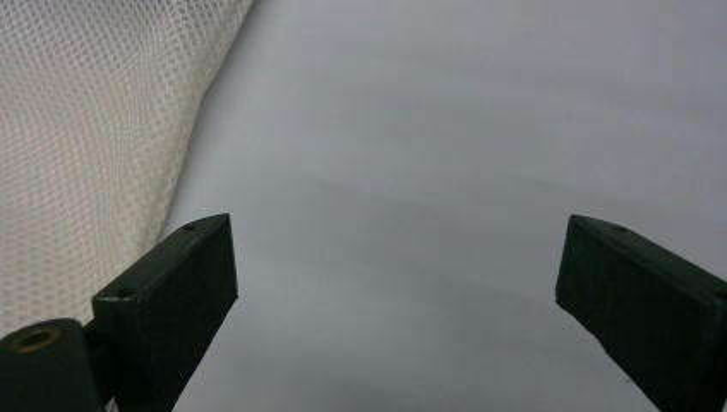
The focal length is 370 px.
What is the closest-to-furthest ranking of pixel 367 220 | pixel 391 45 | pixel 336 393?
pixel 336 393, pixel 367 220, pixel 391 45

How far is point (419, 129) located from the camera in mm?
160

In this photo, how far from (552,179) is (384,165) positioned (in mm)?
68

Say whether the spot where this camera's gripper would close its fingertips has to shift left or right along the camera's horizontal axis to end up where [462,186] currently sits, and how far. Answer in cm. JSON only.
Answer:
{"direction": "right", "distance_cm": 3.1}

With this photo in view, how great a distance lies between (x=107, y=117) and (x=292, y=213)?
97mm

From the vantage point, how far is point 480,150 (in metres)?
0.155

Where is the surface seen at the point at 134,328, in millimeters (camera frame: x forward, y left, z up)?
(60, 37, -20)

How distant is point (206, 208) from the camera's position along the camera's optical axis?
15.3 cm

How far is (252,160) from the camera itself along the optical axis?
159mm

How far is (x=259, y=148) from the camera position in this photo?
161mm

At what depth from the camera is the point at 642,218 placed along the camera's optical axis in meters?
0.141

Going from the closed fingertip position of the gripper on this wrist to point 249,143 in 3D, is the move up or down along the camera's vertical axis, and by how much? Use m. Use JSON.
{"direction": "up", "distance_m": 0.036}

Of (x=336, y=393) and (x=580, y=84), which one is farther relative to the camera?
(x=580, y=84)

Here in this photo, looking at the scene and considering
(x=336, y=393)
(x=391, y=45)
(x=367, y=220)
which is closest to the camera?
(x=336, y=393)

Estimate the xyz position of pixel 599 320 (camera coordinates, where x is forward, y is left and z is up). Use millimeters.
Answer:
(81, -52, -25)

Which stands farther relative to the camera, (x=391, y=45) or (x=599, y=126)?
(x=391, y=45)

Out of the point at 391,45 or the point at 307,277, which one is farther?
the point at 391,45

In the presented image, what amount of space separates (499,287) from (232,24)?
0.527 ft

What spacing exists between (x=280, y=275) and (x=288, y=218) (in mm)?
23

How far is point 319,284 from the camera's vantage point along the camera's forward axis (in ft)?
0.459

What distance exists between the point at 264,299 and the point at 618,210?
0.459 feet

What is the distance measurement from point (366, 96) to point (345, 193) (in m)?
0.047

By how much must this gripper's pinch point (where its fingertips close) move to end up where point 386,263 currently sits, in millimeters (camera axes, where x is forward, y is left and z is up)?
(29, 0, -13)

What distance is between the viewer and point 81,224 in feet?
0.490

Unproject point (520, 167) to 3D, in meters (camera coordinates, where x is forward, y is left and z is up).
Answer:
(0.152, -0.065, 0.016)

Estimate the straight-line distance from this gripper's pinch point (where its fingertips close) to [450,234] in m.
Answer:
0.040

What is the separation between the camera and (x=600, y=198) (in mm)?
145
